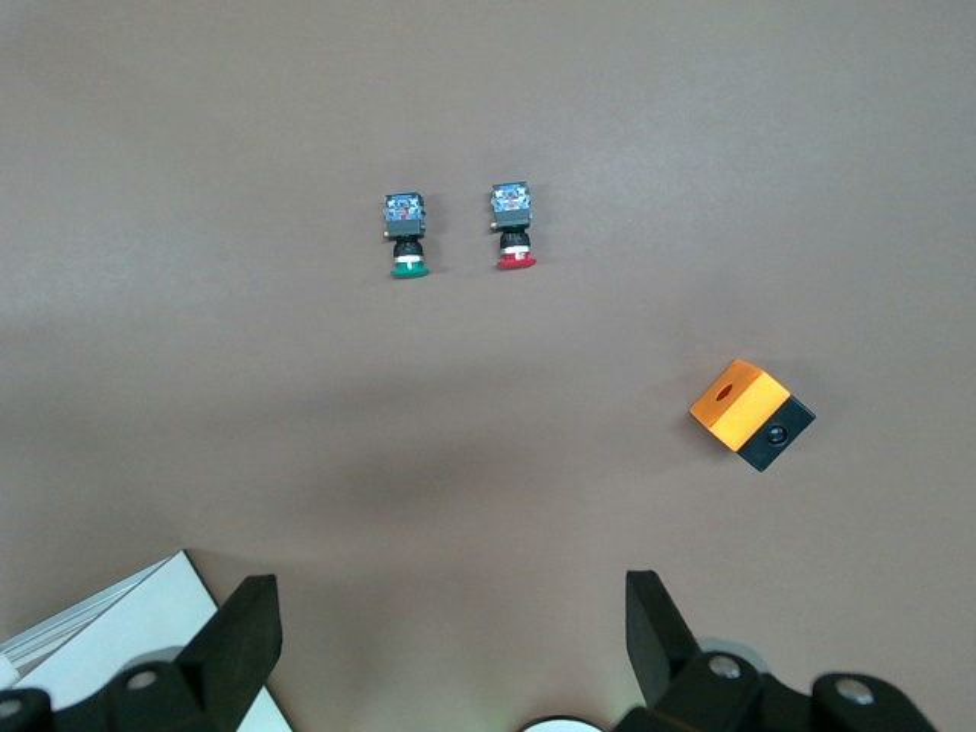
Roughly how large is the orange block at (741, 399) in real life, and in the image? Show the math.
Actual span: about 7.1 cm
Endpoints: (710, 431), (767, 374)
Span in the image = sqrt((767 - 710)^2 + (431 - 374)^2) = 81 px
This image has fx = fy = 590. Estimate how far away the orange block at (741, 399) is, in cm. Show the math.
Depth = focal length * actual span / span in the image = 590 * 7.1 / 81 = 51.7 cm
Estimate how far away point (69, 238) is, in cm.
63.1
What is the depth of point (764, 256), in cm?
57.8
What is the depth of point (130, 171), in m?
0.613
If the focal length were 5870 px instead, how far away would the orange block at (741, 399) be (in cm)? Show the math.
Depth = focal length * actual span / span in the image = 5870 * 7.1 / 81 = 514.5 cm
